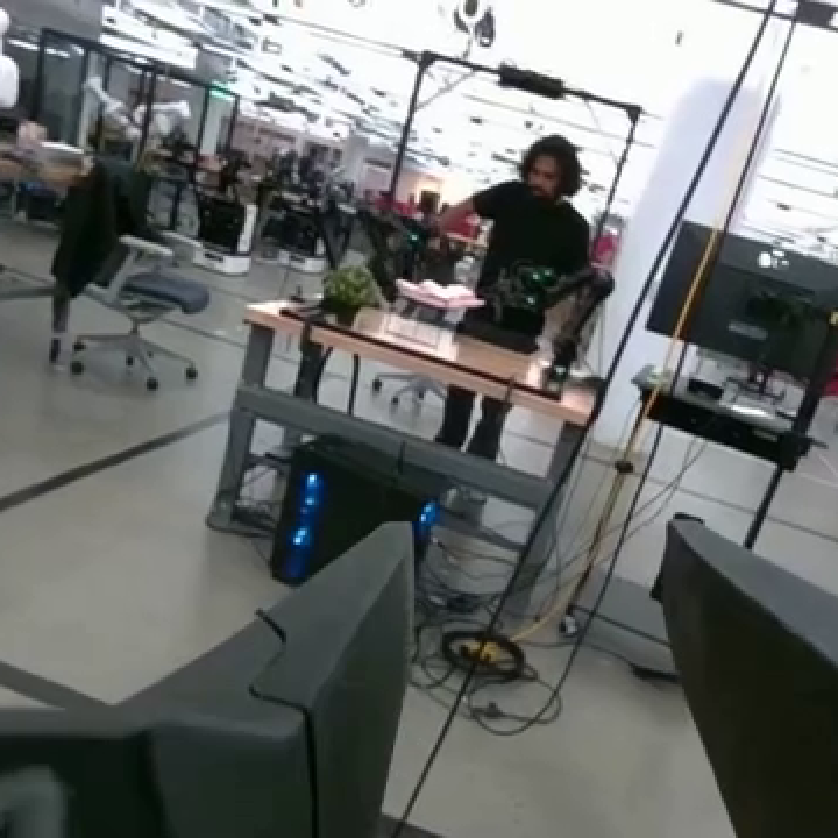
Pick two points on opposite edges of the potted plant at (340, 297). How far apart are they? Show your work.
Actual size ≈ 20.5 cm
Edges: (324, 310), (371, 276)
Size in the image = √((371 - 324)² + (310 - 276)²) = 58 px
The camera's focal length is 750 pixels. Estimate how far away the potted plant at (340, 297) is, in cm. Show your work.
Distance = focal length · actual size / size in the image = 750 · 20.5 / 58 = 265.1 cm
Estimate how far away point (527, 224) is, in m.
2.929
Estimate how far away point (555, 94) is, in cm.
305.9
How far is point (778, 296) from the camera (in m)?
2.317
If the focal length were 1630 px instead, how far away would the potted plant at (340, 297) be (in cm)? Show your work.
Distance = focal length · actual size / size in the image = 1630 · 20.5 / 58 = 576.1 cm
